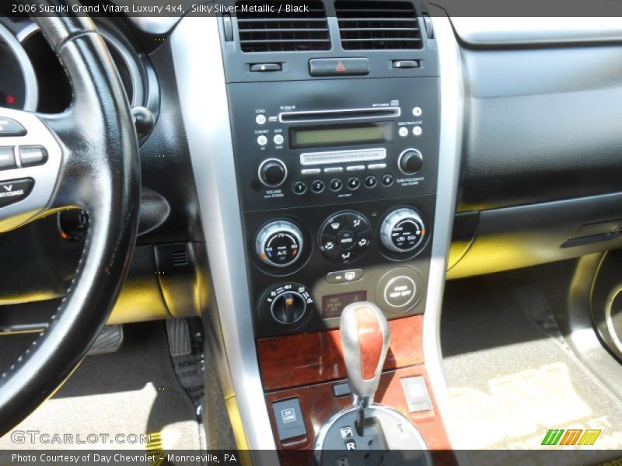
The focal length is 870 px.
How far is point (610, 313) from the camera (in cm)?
136.6
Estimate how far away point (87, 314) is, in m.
0.714
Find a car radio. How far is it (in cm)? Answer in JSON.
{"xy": [334, 141], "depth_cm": 91.4}
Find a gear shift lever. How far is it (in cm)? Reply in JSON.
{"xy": [364, 353], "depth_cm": 86.2}
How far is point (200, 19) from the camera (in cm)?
87.3
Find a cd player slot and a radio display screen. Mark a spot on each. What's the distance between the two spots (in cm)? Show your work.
Cd player slot: at (339, 115), depth ≈ 90.9 cm
Radio display screen: at (340, 134), depth ≈ 91.5 cm
Difference across the image ≈ 1.9 cm
Depth difference = 91.5 - 90.9 = 0.6 cm
Total distance = √(difference across the image² + depth difference²) = √(1.9² + 0.6²) = 2.0 cm
